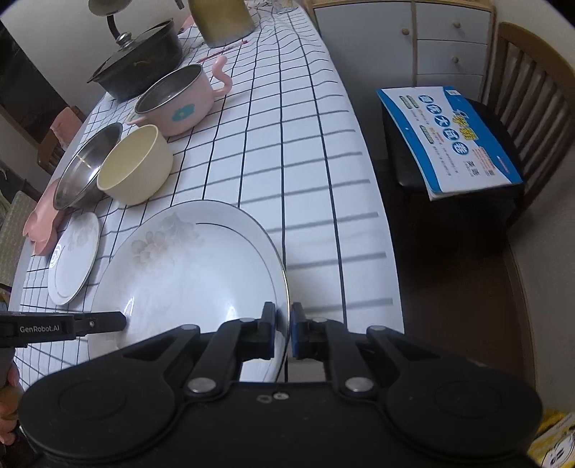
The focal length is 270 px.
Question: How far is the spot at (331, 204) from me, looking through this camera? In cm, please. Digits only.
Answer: 23.4

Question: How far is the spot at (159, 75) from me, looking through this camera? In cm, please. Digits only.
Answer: 51.3

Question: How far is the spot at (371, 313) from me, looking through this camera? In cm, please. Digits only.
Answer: 18.4

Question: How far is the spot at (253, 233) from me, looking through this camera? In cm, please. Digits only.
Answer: 16.3

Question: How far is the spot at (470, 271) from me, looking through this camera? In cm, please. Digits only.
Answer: 79.4

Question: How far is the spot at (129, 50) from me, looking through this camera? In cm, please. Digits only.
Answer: 44.0

